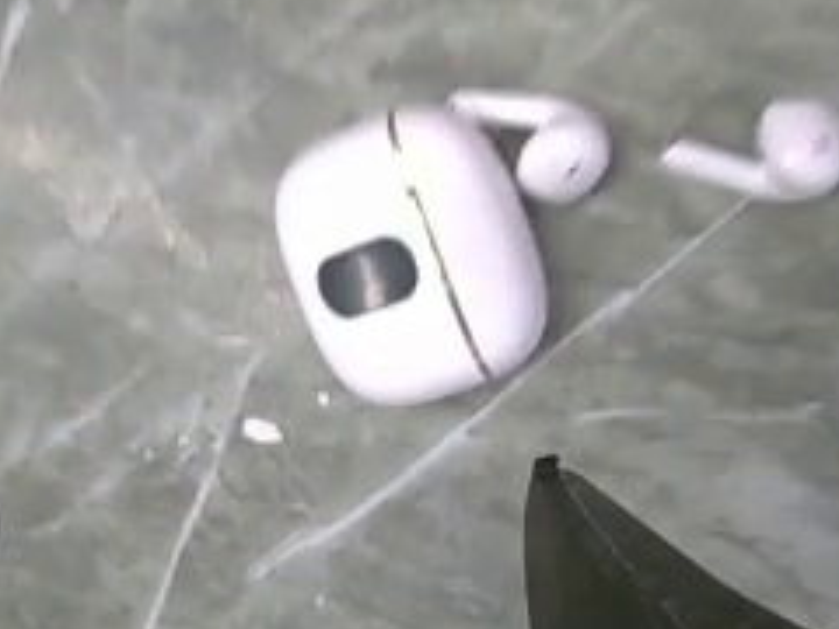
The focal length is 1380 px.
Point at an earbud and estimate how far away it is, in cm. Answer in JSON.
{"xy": [568, 152], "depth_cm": 24.9}
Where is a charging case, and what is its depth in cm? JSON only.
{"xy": [403, 232], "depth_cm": 24.7}
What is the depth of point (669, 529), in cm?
27.0
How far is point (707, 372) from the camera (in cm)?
26.2
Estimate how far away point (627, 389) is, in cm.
26.7
